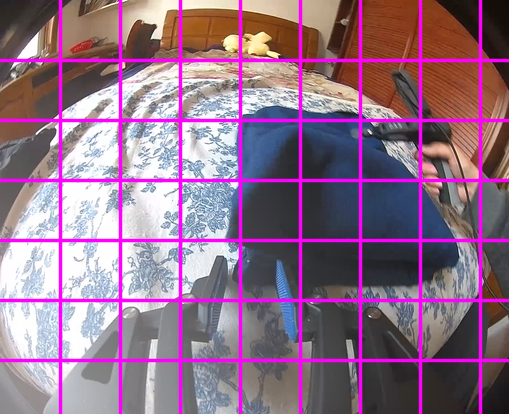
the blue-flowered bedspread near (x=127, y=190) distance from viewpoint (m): 0.166
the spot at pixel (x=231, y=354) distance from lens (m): 0.084
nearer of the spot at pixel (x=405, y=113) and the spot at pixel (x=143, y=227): spot at pixel (x=143, y=227)
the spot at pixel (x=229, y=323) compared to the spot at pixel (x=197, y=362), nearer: spot at pixel (x=197, y=362)
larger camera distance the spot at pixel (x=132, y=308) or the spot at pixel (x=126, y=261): spot at pixel (x=126, y=261)
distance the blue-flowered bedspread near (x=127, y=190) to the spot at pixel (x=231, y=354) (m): 0.171
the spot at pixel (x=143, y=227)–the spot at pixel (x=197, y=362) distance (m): 0.107
